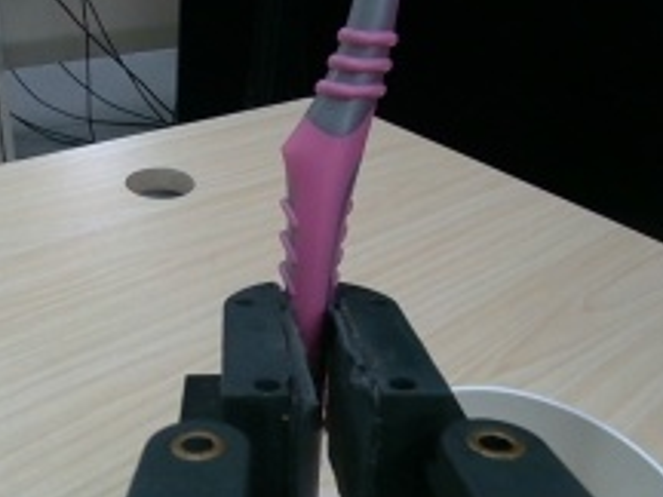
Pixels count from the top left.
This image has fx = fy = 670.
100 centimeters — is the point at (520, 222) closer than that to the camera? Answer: yes
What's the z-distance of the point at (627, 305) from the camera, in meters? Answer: 0.430
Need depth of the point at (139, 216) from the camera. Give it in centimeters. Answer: 42.8
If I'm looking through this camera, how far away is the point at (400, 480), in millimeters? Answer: 77
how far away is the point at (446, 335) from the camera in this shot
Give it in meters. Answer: 0.370
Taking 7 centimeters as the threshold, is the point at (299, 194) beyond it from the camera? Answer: yes
